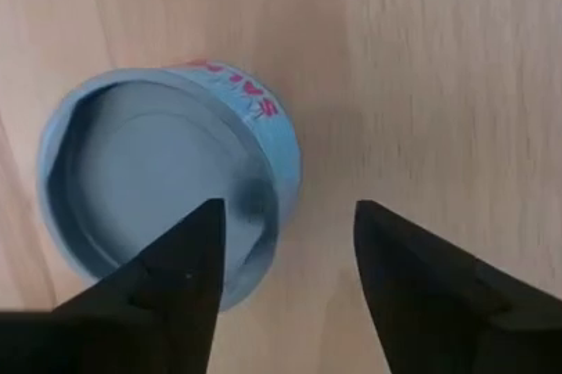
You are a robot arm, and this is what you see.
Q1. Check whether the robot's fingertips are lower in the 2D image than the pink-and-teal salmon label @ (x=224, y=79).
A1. yes

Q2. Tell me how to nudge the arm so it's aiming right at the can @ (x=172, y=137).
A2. 1.2 inches left and 0.7 inches up

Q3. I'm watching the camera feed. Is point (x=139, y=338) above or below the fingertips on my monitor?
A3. below

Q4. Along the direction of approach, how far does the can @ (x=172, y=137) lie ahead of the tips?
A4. 0.4 inches

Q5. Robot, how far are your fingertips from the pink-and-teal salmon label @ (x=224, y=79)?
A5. 1.5 inches

